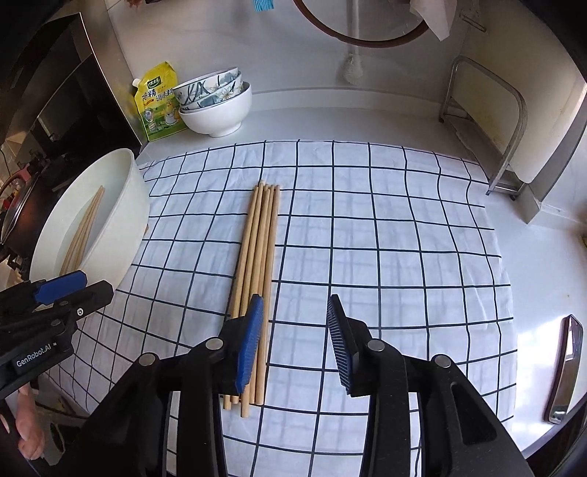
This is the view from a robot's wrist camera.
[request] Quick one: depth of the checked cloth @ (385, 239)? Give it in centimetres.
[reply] 22.0 cm
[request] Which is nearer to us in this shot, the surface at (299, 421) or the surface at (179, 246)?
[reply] The surface at (299, 421)
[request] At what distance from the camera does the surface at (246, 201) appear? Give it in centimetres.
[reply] 26.5 cm
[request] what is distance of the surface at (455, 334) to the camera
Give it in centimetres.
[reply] 16.1 cm
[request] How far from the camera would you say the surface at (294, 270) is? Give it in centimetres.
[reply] 21.5 cm
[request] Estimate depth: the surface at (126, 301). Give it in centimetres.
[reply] 21.4 cm
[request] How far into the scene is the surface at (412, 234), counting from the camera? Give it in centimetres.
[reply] 21.8 cm
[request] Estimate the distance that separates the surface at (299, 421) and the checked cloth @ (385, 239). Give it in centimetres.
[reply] 19.1 cm
